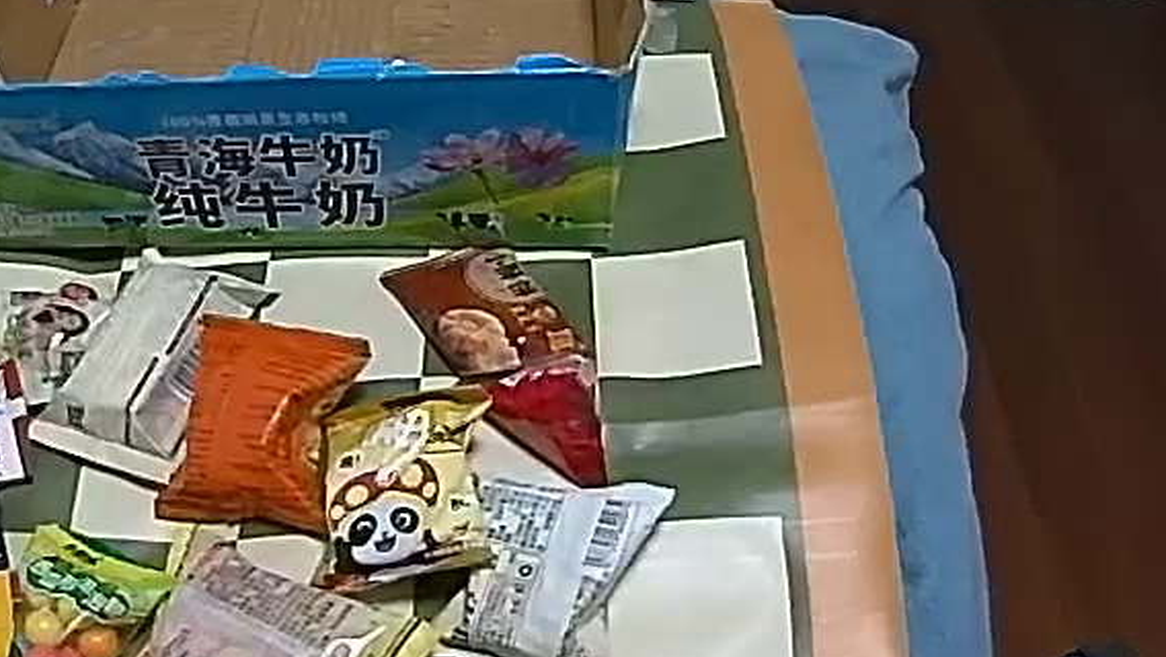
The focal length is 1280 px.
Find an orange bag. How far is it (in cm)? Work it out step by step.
Position in the image: (269, 387)
Edge pixels: (239, 520), (288, 327)
Size in the image = √((288 - 239)² + (520 - 327)²) = 199 px
Physical size ≈ 8.2 cm
Distance = focal length × physical size / size in the image = 1280 × 8.2 / 199 = 52.7 cm
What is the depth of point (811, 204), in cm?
59.2
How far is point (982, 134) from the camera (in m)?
1.94
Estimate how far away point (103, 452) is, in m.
0.53
